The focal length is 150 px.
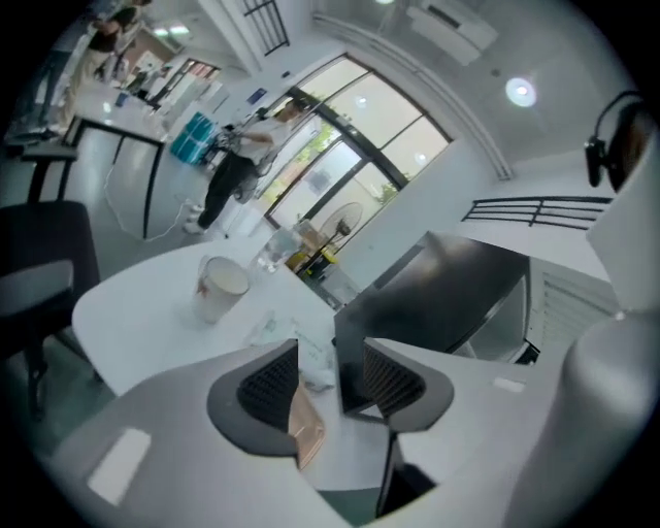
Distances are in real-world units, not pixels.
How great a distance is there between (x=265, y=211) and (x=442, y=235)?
3.45 meters

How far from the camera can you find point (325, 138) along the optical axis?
9.024ft

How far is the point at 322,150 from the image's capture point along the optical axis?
2.82m

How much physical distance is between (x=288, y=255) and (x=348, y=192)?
2906mm

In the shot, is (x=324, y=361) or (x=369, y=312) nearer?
(x=324, y=361)

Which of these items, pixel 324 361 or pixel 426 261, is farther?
pixel 426 261

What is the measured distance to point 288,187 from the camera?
3.05 meters

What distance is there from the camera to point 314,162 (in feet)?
9.47

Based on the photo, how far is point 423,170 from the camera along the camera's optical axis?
2507 millimetres

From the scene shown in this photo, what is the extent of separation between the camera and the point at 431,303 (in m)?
0.30

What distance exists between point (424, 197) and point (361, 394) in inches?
129.95

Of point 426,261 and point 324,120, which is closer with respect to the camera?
point 426,261

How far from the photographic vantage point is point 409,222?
2.73 meters

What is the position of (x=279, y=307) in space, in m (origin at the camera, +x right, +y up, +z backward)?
(-0.143, -0.124, -0.425)

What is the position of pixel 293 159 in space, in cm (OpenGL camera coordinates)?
(-78.2, 224.4, -290.4)

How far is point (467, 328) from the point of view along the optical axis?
201 millimetres

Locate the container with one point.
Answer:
[306,426]

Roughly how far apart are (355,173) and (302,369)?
3358mm
